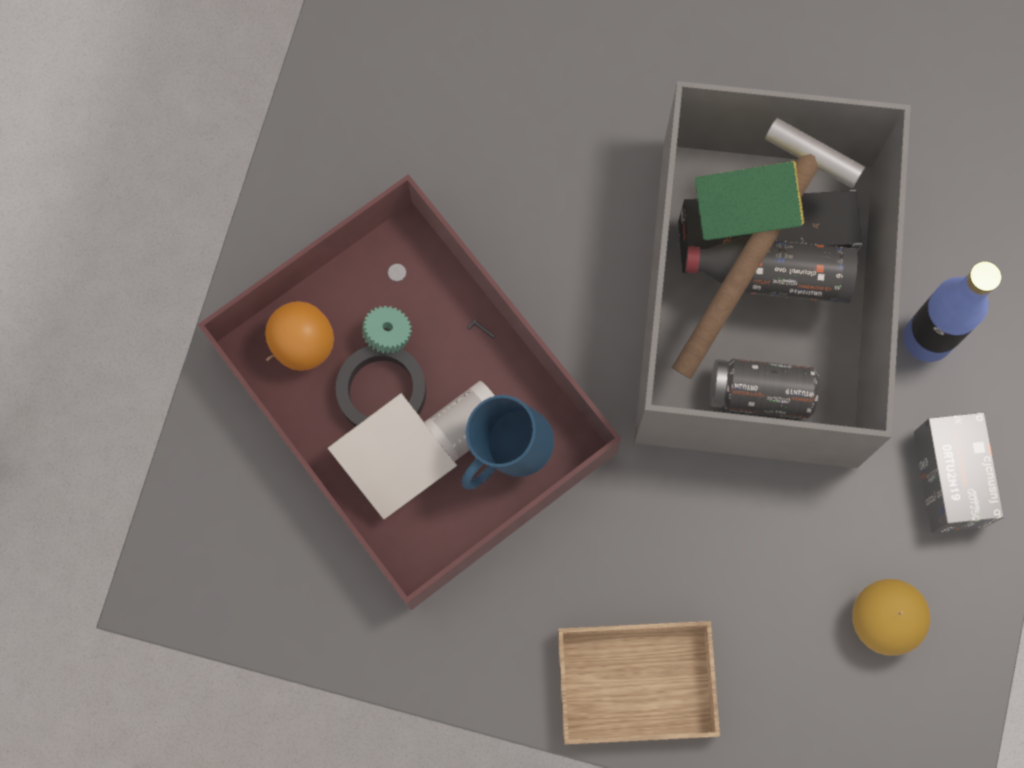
When you look at this picture and think about how far things are from the camera, which would you say is nearer, the tile at <392, 456> or the point at <253, 715>? Answer: The tile at <392, 456>
Depth estimate for the hammer at <763, 240>, please. Answer: Approx. 1.67 m
Checking: how far is the point at <818, 527> from my camera right now? Answer: Approx. 1.74 m
Depth reading at the tray at <638, 682>? Answer: Approx. 1.70 m
Depth of the point at <425, 26> from the viewer? Answer: Approx. 1.90 m
how far between the tray at <638, 682> and the point at <818, 527> Answer: Approx. 0.27 m
Estimate the camera's range to the point at <670, 308>. Answer: Approx. 1.81 m
